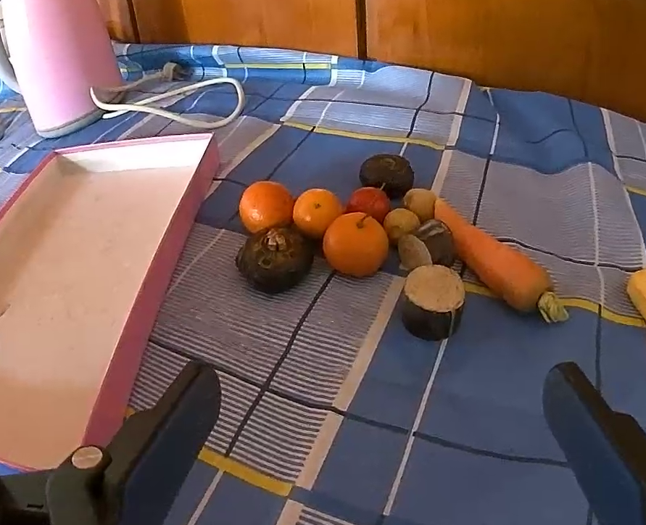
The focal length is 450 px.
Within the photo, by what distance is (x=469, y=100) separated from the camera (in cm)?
41.4

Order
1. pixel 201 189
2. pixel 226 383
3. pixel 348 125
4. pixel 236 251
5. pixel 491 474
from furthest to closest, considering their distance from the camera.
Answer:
1. pixel 348 125
2. pixel 201 189
3. pixel 236 251
4. pixel 226 383
5. pixel 491 474

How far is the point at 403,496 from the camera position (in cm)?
17.7

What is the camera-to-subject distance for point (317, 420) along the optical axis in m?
0.211

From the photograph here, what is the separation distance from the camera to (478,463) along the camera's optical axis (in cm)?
18.4

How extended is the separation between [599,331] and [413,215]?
0.145 metres

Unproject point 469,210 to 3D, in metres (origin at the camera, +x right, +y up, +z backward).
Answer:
(0.110, 0.039, -0.321)

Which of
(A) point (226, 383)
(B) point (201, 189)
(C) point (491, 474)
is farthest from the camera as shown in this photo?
(B) point (201, 189)

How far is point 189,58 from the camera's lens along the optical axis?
58.2 centimetres

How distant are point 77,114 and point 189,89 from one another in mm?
155

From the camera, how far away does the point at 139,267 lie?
11.67 inches

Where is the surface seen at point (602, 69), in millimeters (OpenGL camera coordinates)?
(316, 222, -402)

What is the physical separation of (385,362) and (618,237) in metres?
0.201

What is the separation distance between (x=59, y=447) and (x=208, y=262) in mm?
160

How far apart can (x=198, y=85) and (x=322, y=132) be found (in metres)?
0.229

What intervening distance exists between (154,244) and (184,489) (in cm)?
18.3

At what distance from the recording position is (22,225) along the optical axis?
340 mm

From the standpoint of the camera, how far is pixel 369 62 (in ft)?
1.683

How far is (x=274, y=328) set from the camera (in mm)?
256

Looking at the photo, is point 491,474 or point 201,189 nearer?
point 491,474

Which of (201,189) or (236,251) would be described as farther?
(201,189)

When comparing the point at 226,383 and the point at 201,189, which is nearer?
the point at 226,383

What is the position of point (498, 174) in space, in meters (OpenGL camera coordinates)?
(0.147, 0.074, -0.351)
